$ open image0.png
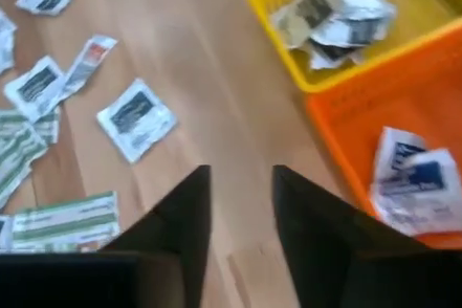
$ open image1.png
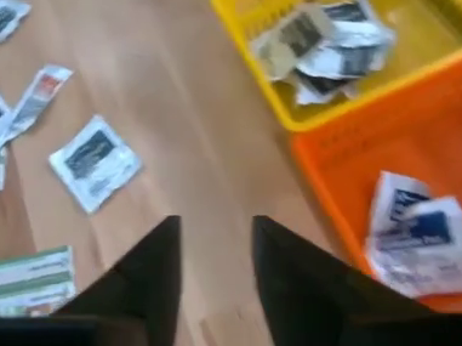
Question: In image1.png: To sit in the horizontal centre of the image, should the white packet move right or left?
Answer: Right.

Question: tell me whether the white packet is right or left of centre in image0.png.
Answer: Left.

